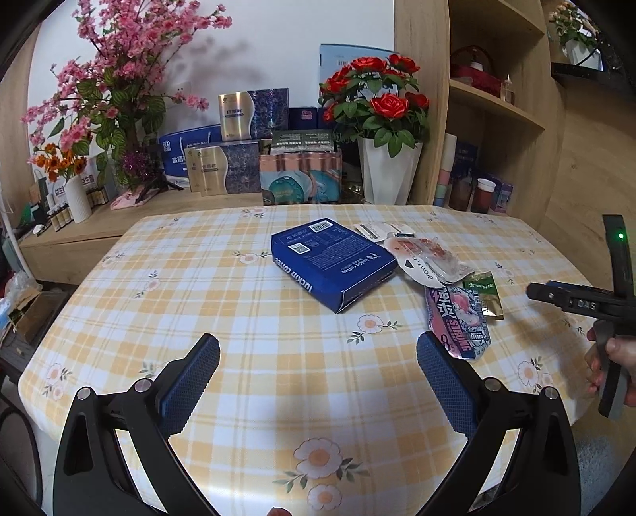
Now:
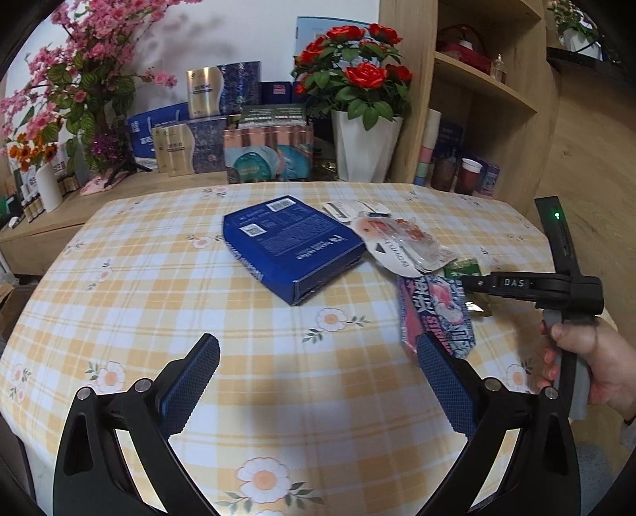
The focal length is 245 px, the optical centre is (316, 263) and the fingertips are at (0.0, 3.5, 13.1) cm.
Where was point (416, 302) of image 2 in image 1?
[440, 309]
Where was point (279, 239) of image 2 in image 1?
[324, 256]
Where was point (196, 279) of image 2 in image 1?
[247, 290]
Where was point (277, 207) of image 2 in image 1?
[317, 229]
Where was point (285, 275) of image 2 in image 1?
[333, 287]
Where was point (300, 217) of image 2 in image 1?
[339, 238]
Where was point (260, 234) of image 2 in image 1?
[306, 252]
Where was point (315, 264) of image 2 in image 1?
[357, 278]
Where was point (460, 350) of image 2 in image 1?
[478, 346]
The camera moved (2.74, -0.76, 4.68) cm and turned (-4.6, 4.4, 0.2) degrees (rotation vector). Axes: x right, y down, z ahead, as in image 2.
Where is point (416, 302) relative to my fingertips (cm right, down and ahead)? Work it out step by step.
Same point in image 1: (440, 309)
Lens distortion: too large to triangulate
Depth ≈ 23.1 cm
Right of the camera ≈ 10.1 cm
Down from the camera ≈ 3.9 cm
Offset = (right, down, depth) − fingertips = (10.1, 3.9, 23.1) − (0.0, 3.5, 13.1) = (10.1, 0.4, 10.0) cm
Between the fingers? no
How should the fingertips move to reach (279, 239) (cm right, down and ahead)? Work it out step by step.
Same point in image 1: (324, 256)
Lens distortion: small
Without the rotation = (324, 256) rotated by (4.6, -4.4, -0.2) degrees = (305, 236)
Disparity in x = 305 − 279 = 26 px
Pixels from centre = 305 − 316 = -11 px
Depth = (focal length × move right − pixels from centre × move ahead) / disparity = (245 × 2.74 − (-11) × 4.68) / 26 = (671.3 − (-51.48)) / 26 = 722.78 / 26 = 27.8 cm
Right of the camera = (x − centre x) × depth / focal length = (279 − 316) × 27.8 / 245 = -4.2 cm
Down from the camera = (y − centre y) × depth / focal length = (239 − 263) × 27.8 / 245 = -2.7 cm
Offset = (right, down, depth) − fingertips = (-4.2, -2.7, 27.8) − (0.0, 3.5, 13.1) = (-4.2, -6.2, 14.7) cm
Between the fingers? no
